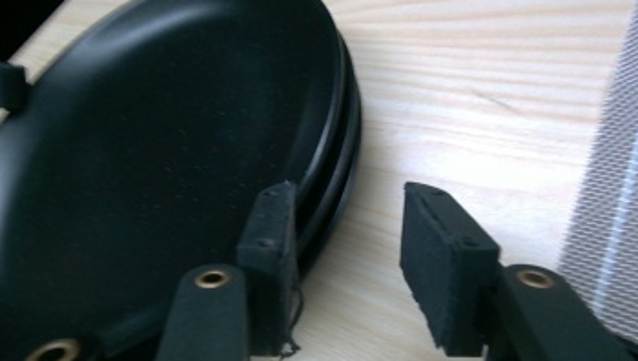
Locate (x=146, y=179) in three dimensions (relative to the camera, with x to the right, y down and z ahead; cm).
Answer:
(-9.1, 0.0, 20.8)

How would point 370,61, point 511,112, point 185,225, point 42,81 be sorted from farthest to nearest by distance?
point 42,81, point 370,61, point 185,225, point 511,112

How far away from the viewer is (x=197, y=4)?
0.229 m

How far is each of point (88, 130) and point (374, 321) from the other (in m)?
0.194

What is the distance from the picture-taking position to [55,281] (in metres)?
0.191

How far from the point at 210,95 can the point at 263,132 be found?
0.048 metres

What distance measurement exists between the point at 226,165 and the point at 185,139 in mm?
35

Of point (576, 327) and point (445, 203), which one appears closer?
point (576, 327)

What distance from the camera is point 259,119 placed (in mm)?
192

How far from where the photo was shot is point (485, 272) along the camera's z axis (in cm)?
7.2

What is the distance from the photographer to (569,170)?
0.145 meters

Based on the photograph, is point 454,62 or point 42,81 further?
point 42,81

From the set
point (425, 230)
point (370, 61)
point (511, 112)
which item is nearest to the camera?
point (425, 230)

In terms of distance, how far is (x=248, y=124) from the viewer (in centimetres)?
19.5

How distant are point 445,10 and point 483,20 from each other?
2.3cm

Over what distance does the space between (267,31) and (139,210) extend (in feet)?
0.366

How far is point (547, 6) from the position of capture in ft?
0.612

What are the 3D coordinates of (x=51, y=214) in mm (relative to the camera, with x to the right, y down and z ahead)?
(-144, 18, 210)

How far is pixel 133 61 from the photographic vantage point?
0.783 ft

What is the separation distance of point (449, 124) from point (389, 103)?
3.2 cm

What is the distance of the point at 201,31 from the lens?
0.228 metres

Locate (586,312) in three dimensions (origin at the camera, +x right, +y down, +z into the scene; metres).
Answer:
(0.041, 0.020, 0.061)

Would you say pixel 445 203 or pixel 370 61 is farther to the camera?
pixel 370 61
